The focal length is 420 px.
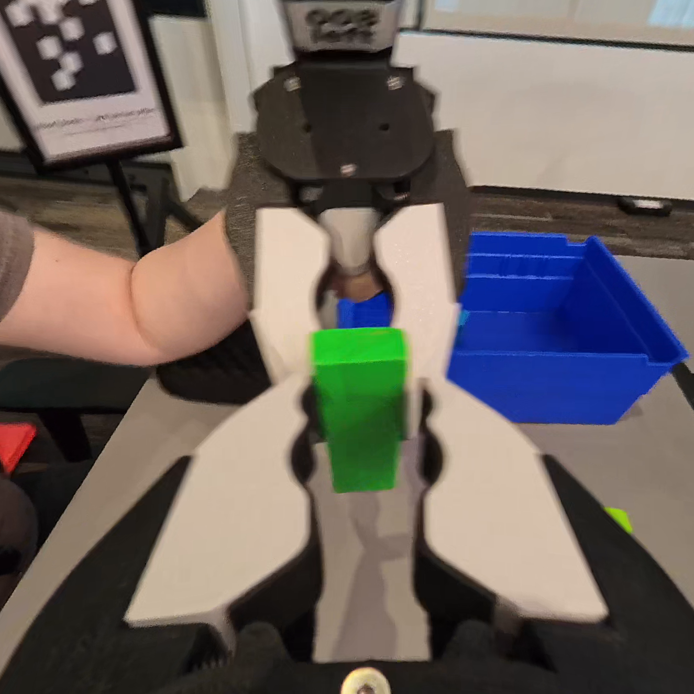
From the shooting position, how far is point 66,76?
0.73 m

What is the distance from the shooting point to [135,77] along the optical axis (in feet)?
2.57

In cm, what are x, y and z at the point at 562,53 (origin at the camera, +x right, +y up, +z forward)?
(114.2, 149.6, 235.7)

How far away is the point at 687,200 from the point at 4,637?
11.842 ft

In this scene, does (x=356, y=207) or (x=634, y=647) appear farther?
(x=356, y=207)

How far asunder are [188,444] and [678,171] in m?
3.28

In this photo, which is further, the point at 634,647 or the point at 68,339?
the point at 68,339

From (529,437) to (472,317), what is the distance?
0.633ft

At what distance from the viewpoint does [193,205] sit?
102.24 inches

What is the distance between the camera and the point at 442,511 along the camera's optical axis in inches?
2.97

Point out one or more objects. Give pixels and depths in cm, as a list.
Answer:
- blue bin (561, 362): 33.5 cm
- stand (50, 41): 70.5 cm

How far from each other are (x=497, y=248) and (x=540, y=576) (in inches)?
19.12

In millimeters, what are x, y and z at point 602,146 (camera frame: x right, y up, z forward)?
(1523, 1148, 2568)

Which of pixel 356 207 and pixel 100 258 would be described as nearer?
pixel 356 207

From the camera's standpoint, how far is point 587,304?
1.572 feet

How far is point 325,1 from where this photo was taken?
0.15 m

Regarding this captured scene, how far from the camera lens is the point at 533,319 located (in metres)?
0.54

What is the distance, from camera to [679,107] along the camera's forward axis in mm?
2410
